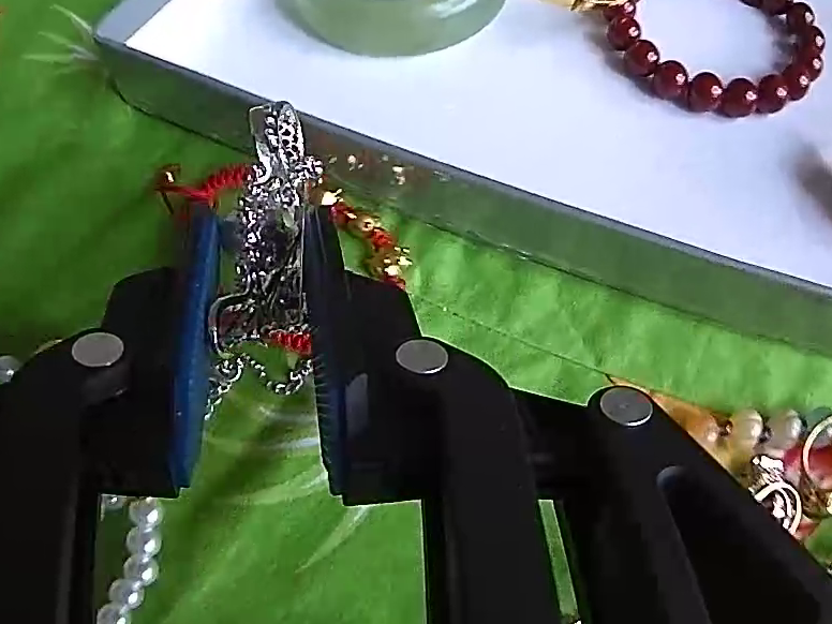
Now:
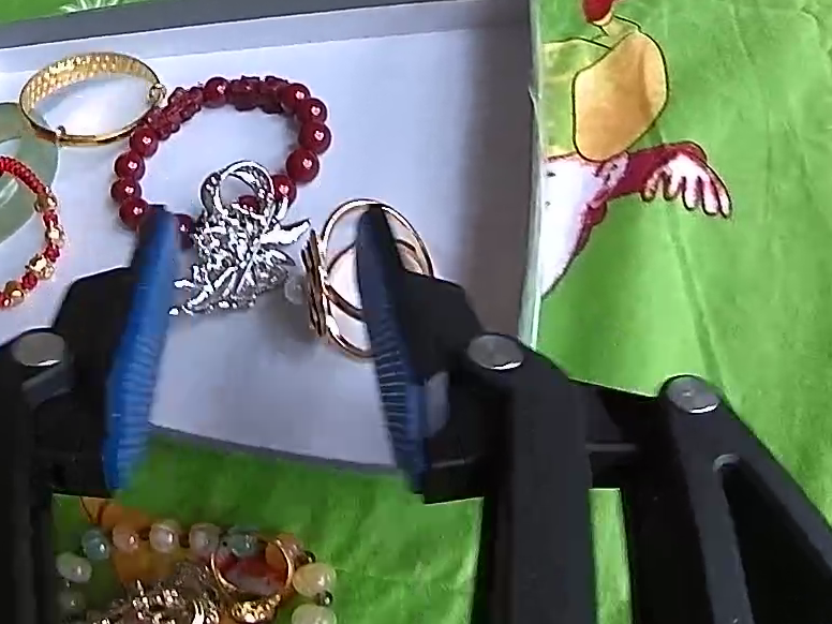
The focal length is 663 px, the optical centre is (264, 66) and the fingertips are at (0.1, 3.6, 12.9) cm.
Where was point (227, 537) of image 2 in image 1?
[807, 426]
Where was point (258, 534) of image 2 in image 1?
out of view
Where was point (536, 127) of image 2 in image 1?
out of view
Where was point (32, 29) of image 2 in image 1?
out of view
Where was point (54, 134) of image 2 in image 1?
out of view
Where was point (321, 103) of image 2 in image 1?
[805, 9]
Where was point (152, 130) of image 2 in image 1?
out of view
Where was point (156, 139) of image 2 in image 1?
out of view
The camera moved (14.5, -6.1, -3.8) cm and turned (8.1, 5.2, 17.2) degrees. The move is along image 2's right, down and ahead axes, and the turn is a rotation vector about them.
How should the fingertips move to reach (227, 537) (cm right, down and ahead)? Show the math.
Match in image 1: (807, 426)
Lens distortion: too large to triangulate
Depth ≈ 13.6 cm
Right of the camera ≈ -0.9 cm
Down from the camera ≈ 11.9 cm
From the fingertips = (right, down, depth) − fingertips = (-0.9, 11.9, 13.6) − (0.1, 3.6, 12.9) = (-1.0, 8.3, 0.7) cm
Is that point where the fingertips would close? no
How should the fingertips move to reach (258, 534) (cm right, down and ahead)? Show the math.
Match in image 1: out of view, so can't triangulate
Depth ≈ 13.4 cm
Right of the camera ≈ -0.1 cm
Down from the camera ≈ 11.6 cm
From the fingertips = (right, down, depth) − fingertips = (-0.1, 11.6, 13.4) − (0.1, 3.6, 12.9) = (-0.2, 8.0, 0.5) cm
Is that point where the fingertips would close? no
